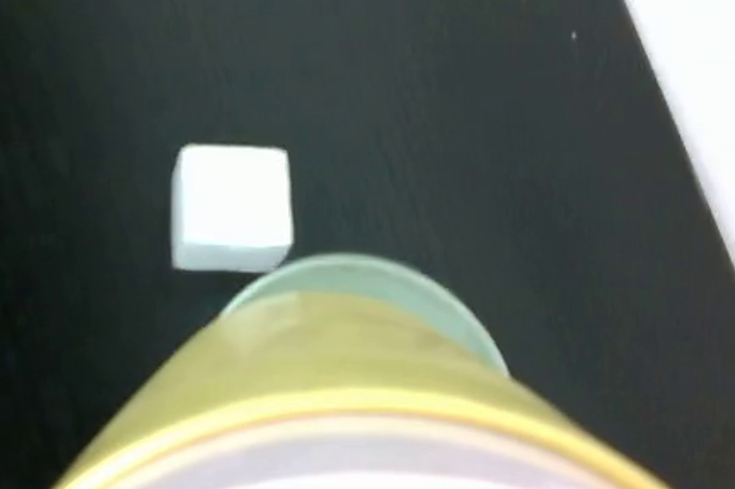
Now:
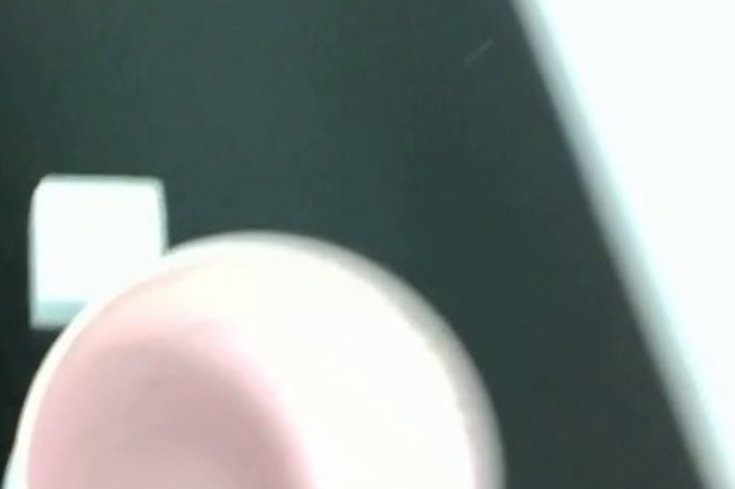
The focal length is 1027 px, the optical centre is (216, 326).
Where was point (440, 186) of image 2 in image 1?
[553, 155]
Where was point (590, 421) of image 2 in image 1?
[690, 380]
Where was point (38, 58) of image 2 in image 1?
[185, 34]
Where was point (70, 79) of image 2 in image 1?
[213, 52]
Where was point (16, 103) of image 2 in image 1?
[165, 73]
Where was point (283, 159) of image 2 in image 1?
[405, 127]
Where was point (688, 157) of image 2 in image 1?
out of view
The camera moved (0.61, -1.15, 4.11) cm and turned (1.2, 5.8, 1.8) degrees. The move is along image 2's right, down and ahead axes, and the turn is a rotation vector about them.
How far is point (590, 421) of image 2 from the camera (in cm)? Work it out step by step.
In image 1: (690, 380)
Lens distortion: small
With the camera's turn undone = (690, 380) rotated by (-1.2, -5.8, -1.8) degrees = (571, 386)
Parallax in y = 386 − 421 = -35 px
Pixels from centre = 386 − 326 = 60 px
Depth = (focal length × move down − pixels from centre × move ahead) ÷ parallax = (1027 × (-1.15) − 60 × 4.11) ÷ (-35) = (-1181.05 − 246.6) ÷ (-35) = -1427.65 ÷ (-35) = 40.8 cm
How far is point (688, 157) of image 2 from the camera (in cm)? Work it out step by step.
In image 1: out of view, so can't triangulate
Depth by eye ≈ 43.4 cm
